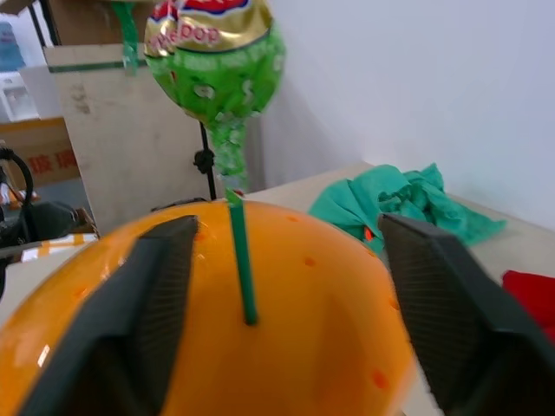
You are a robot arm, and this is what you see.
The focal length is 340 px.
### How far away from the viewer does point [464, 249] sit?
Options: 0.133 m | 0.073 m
0.073 m

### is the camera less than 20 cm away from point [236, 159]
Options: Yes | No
Yes

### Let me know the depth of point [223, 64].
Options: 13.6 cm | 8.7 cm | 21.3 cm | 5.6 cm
8.7 cm

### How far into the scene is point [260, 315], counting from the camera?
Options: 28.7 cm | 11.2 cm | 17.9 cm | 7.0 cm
11.2 cm

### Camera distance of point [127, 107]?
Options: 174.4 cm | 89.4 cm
89.4 cm

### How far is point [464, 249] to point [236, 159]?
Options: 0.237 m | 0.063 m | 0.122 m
0.063 m

